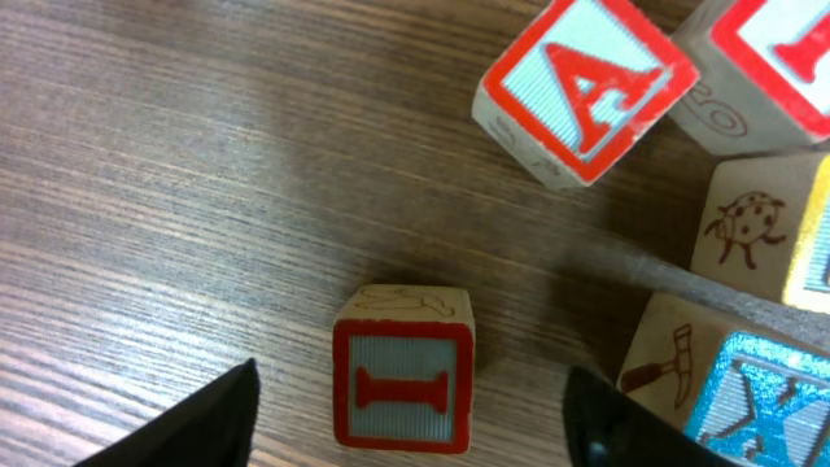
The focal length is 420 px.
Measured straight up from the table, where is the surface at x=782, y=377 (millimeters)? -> 30 mm
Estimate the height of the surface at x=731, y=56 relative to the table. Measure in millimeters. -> 30 mm
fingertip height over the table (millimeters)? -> 23 mm
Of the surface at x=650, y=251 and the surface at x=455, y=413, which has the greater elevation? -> the surface at x=455, y=413
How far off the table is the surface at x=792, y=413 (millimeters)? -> 30 mm
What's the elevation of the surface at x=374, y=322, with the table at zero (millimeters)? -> 32 mm
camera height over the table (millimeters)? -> 113 mm
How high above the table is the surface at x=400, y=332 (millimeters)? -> 32 mm
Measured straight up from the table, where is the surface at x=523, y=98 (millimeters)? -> 30 mm
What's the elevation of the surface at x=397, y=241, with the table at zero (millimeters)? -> 0 mm
